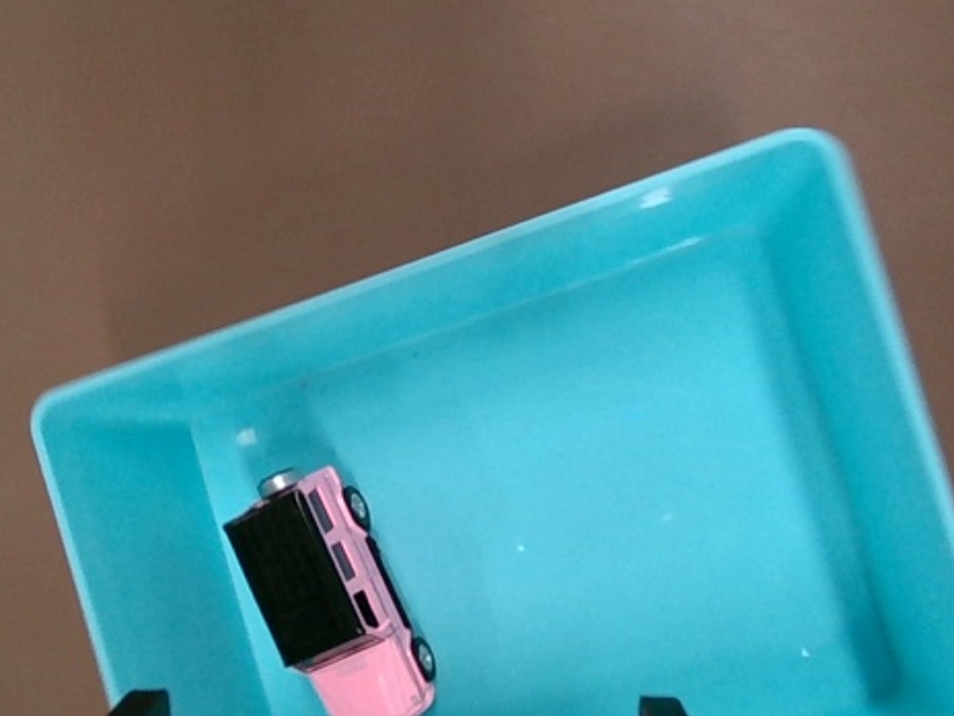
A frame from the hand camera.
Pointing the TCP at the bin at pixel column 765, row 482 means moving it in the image up.
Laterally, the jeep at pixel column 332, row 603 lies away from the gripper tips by 4.5 centimetres left.
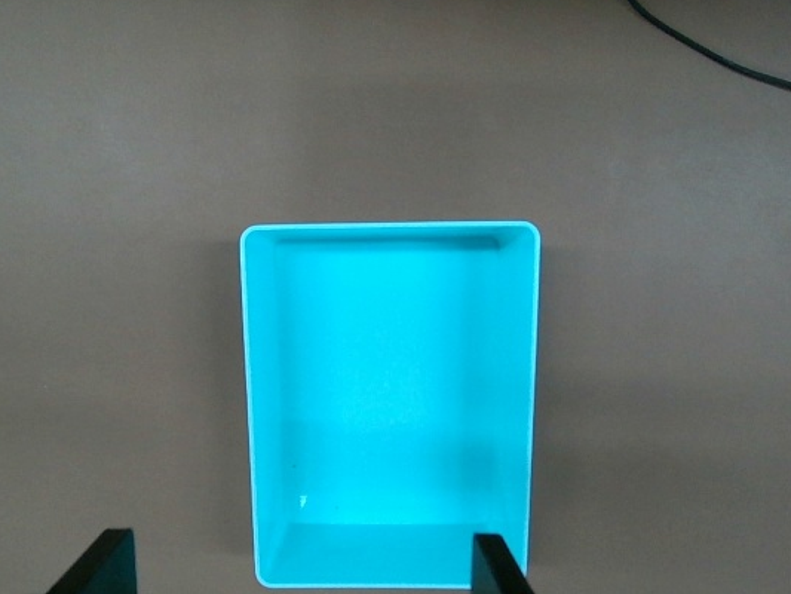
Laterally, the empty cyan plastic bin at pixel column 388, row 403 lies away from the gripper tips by 5.7 centimetres right.
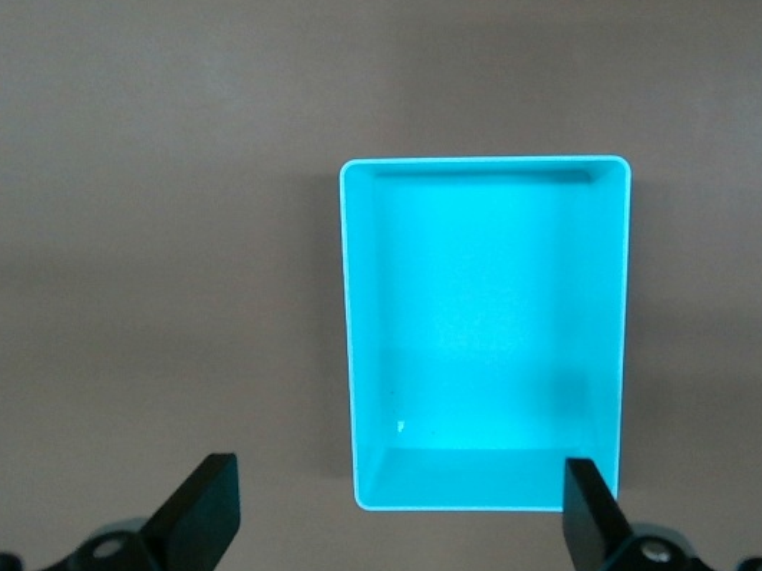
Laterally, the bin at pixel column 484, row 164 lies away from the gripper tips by 5.1 centimetres right.
